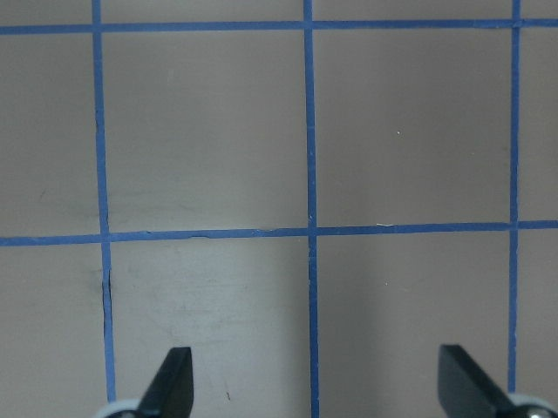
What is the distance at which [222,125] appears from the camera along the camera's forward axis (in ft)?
1.528

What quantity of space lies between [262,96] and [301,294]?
0.237 metres

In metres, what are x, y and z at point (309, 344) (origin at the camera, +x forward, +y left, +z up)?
(0.480, -0.032, -0.162)

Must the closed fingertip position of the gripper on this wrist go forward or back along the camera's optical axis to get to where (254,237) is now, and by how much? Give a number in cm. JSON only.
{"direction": "forward", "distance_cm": 31.2}

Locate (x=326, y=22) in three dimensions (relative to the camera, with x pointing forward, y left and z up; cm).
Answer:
(46.4, -5.0, 21.4)

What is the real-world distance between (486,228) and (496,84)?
170 millimetres

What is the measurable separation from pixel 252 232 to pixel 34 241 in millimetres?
252

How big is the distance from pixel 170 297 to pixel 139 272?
0.046 metres

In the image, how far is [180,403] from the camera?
129mm

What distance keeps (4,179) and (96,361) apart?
9.31 inches

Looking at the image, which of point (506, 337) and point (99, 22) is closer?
point (99, 22)

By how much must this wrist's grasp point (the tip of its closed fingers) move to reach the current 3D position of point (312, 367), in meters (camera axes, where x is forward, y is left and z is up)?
(0.321, -0.024, -0.132)

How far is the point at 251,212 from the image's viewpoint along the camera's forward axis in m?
0.471

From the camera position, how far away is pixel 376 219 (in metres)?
0.475

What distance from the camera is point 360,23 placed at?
465mm

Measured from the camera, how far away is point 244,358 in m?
0.479

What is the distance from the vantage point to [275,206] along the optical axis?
47.2 cm

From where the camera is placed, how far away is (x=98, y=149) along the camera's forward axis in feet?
1.519

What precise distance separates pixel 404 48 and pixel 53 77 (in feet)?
1.327

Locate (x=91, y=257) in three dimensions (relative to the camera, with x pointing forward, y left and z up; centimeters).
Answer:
(46.9, 22.2, -5.7)

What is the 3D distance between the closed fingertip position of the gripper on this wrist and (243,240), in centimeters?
31.8

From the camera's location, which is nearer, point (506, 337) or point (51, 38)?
point (51, 38)

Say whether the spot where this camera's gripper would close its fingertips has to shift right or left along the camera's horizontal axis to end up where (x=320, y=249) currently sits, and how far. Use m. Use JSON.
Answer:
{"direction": "right", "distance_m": 0.032}

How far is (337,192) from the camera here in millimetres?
473
